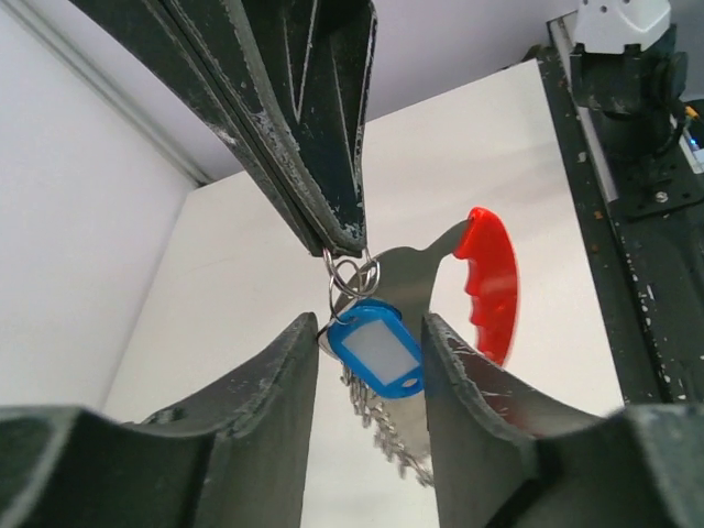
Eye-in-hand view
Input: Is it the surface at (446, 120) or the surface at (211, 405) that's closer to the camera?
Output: The surface at (211, 405) is the nearer one.
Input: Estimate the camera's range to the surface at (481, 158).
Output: Roughly 62.6 cm.
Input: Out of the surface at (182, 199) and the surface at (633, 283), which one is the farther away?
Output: That would be the surface at (182, 199).
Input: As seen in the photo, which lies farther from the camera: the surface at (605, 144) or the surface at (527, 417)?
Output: the surface at (605, 144)
